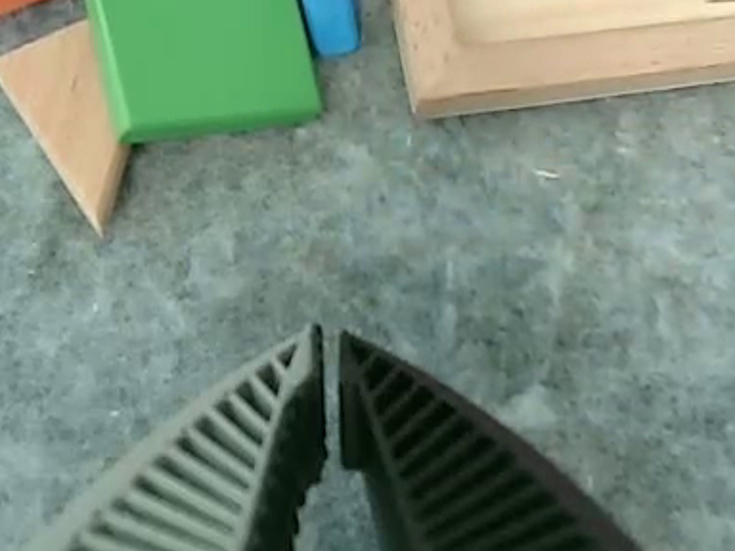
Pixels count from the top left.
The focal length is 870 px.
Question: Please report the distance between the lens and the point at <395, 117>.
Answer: 16.1 centimetres

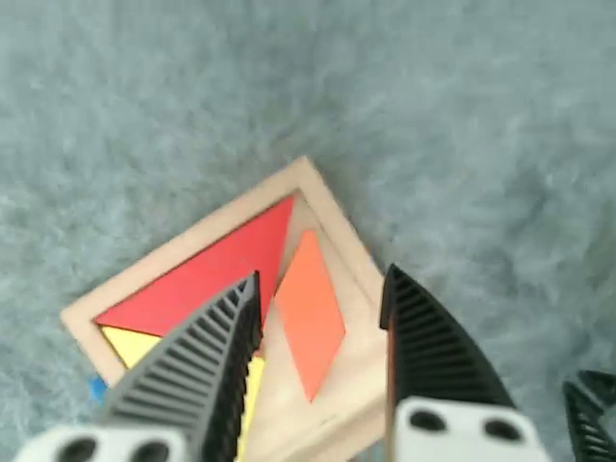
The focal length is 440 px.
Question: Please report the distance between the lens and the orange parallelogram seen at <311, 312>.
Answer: 17.1 centimetres

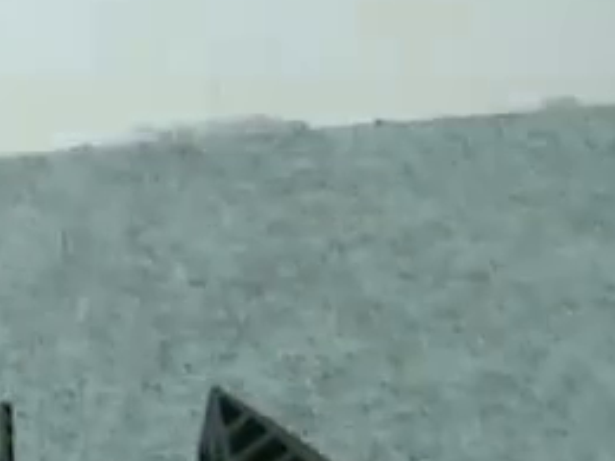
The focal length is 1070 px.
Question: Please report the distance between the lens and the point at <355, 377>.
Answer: 28.6 centimetres

